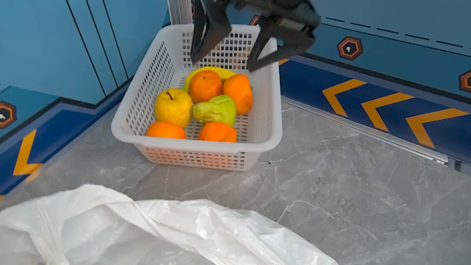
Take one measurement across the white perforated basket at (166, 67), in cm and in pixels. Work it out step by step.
True span ≈ 26.8 cm
Opposite edges: (123, 97), (280, 98)
Apparent span = √((280 - 123)² + (98 - 97)²) = 157 px
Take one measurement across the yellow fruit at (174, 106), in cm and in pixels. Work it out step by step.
True span ≈ 6.9 cm
Opposite edges: (156, 101), (191, 111)
Apparent span = √((191 - 156)² + (111 - 101)²) = 36 px
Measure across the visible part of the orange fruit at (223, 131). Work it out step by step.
True span ≈ 6.1 cm
Opposite edges: (201, 130), (237, 133)
Apparent span = √((237 - 201)² + (133 - 130)²) = 36 px
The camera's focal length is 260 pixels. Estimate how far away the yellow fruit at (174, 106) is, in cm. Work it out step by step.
Depth = focal length × true span / apparent span = 260 × 6.9 / 36 = 49.8 cm
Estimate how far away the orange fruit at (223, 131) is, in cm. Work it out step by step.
Depth = focal length × true span / apparent span = 260 × 6.1 / 36 = 44.1 cm
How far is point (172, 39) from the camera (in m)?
0.635
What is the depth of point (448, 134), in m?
0.496
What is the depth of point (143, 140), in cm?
39.0
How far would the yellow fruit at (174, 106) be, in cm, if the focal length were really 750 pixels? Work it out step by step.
Depth = focal length × true span / apparent span = 750 × 6.9 / 36 = 143.8 cm
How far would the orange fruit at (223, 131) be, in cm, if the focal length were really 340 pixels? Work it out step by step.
Depth = focal length × true span / apparent span = 340 × 6.1 / 36 = 57.6 cm
